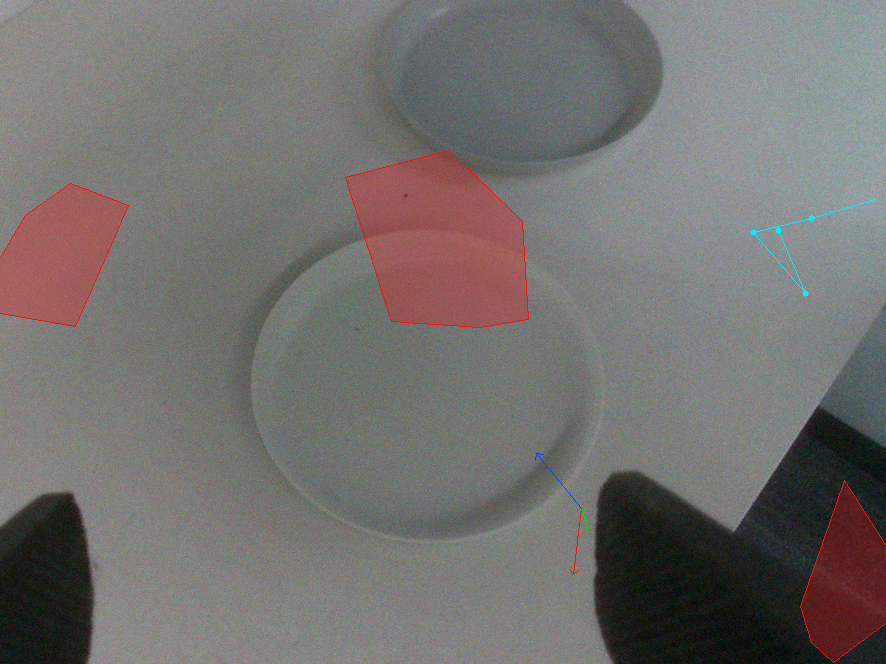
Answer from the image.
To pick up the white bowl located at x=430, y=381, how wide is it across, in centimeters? 19.3cm
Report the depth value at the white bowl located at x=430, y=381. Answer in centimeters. 47.4cm
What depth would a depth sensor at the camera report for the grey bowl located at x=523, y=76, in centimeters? 60.7cm
